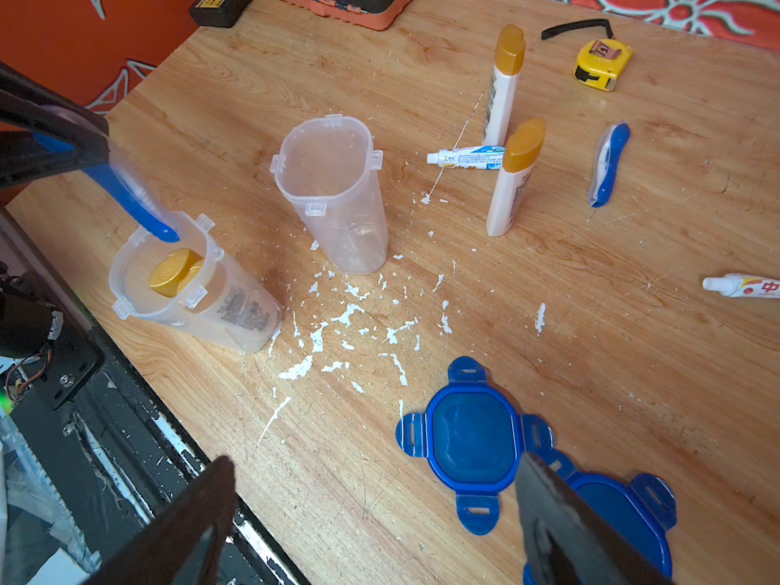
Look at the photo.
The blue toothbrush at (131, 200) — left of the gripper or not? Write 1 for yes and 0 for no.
1
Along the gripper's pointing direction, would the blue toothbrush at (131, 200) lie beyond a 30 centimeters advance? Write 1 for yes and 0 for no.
0
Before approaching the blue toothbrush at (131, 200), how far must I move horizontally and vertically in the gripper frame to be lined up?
left: 17.0 centimeters, then up: 3.6 centimeters
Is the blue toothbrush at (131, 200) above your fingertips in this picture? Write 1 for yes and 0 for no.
1
